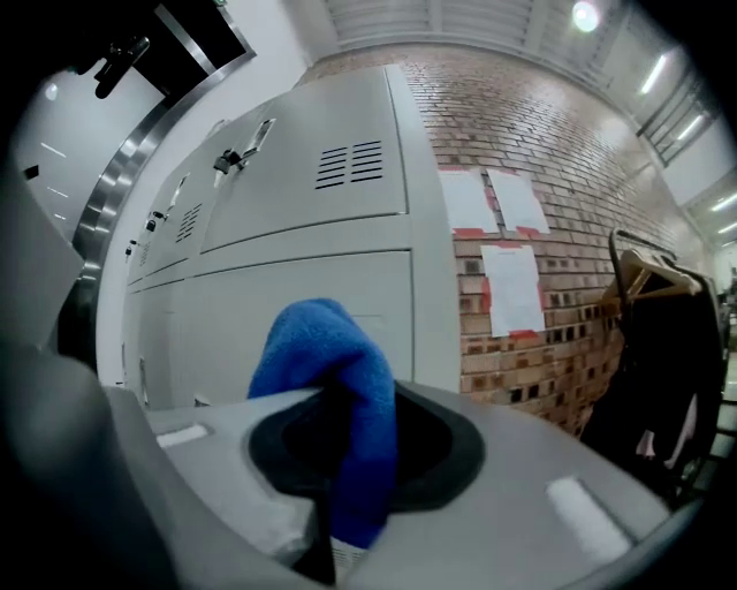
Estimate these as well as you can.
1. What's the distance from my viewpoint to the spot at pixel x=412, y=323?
11.6 cm.
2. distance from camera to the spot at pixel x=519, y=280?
48.5 cm.
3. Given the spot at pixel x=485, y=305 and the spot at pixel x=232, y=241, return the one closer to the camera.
The spot at pixel x=232, y=241.
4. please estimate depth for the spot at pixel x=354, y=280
12.8 cm.
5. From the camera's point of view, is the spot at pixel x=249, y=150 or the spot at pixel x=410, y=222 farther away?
The spot at pixel x=249, y=150.
